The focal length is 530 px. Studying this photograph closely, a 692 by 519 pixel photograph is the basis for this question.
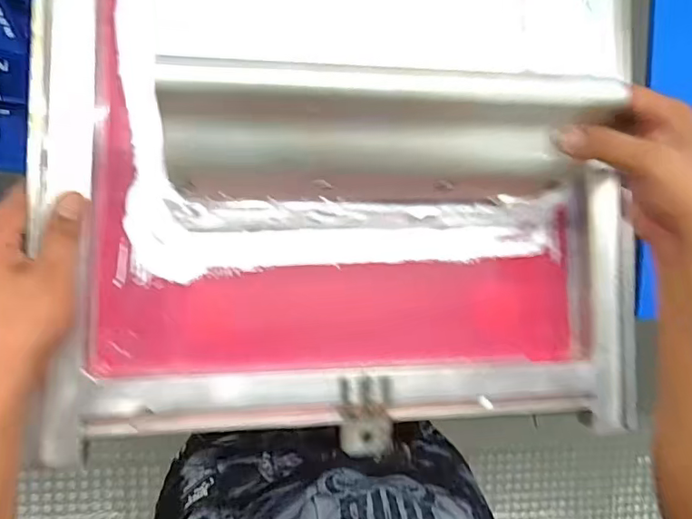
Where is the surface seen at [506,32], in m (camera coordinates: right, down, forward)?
(0.143, -0.202, 0.470)

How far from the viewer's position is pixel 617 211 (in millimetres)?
455

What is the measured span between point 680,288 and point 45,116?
45.5cm

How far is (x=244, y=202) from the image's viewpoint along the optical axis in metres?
0.386

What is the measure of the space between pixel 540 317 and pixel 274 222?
25.6 centimetres

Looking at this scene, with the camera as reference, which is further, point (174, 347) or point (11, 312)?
point (174, 347)

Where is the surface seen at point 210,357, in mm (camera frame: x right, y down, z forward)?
(-110, 79, 427)

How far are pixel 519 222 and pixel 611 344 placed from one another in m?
0.133

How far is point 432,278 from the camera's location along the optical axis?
18.11 inches

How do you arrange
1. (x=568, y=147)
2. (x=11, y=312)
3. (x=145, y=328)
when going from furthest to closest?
(x=145, y=328) > (x=568, y=147) > (x=11, y=312)

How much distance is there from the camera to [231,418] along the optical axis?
1.292ft

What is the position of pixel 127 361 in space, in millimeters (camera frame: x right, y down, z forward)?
(-165, 77, 399)

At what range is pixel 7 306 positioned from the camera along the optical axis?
0.314 metres

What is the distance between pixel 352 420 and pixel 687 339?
0.241 metres

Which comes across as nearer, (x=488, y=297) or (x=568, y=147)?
(x=568, y=147)

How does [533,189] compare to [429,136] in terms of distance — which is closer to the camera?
[429,136]

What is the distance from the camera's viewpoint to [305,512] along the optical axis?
33.7 cm

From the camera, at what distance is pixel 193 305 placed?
41.9cm

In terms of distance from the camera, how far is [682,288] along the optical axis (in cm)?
36.0

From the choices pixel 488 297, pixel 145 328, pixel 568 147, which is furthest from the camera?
pixel 488 297

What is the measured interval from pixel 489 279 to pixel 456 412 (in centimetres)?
11.8

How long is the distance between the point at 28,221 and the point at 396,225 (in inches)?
10.54

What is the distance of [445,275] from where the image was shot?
18.03 inches
